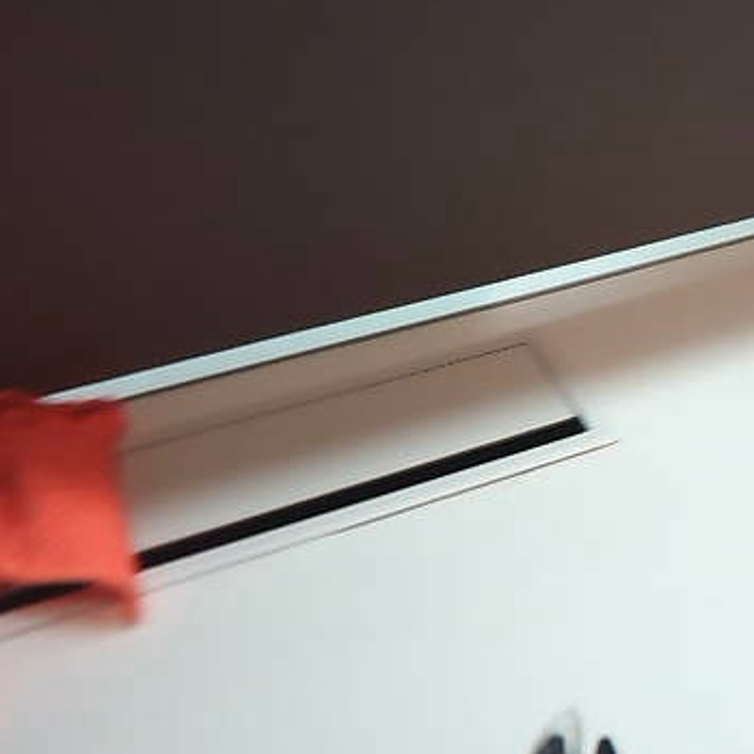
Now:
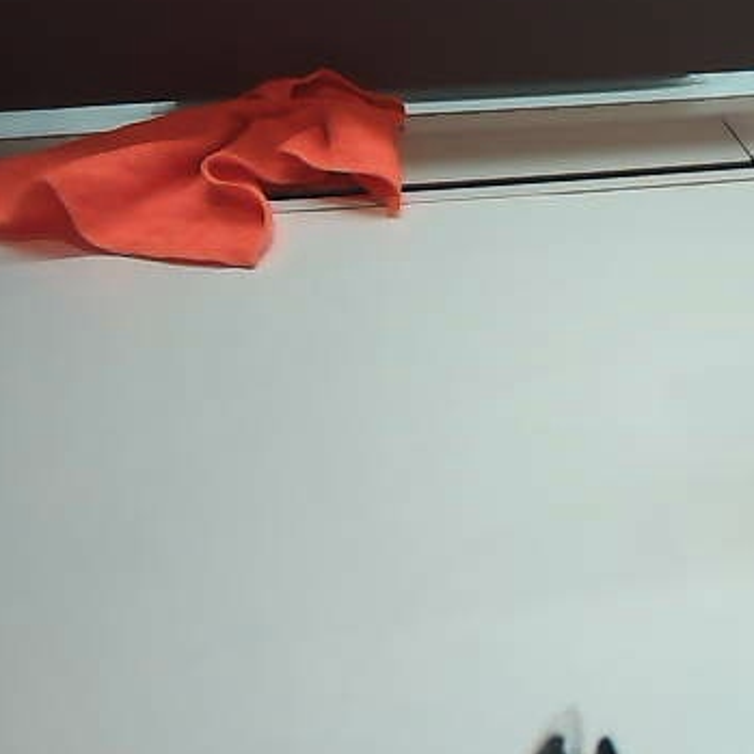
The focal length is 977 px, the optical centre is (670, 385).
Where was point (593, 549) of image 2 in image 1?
out of view
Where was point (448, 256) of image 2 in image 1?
[215, 699]
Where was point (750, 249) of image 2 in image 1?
[606, 598]
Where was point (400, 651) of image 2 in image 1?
out of view
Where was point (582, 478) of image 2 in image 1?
out of view
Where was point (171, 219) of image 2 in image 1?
out of view
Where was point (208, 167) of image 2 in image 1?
out of view
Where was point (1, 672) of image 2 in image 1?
out of view
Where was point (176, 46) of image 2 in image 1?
out of view
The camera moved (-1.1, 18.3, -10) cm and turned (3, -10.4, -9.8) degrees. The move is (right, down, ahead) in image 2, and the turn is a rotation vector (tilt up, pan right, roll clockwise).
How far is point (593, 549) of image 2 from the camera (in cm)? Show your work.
Same point in image 1: out of view, so can't triangulate
Depth ≈ 32.2 cm
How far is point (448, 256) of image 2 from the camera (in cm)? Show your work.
Same point in image 1: (215, 699)
Lens distortion: small
Without the rotation = (215, 699) rotated by (-3, 10.4, 9.8) degrees = (363, 669)
Parallax in y = 669 - 256 = 413 px
Pixels from centre = 669 - 385 = 284 px
Depth = (focal length * move down - pixels from centre * move ahead) / parallax = (977 * 18.3 - 284 * (-10)) / 413 = (17879.1 - (-2840)) / 413 = 20719.1 / 413 = 50.2 cm
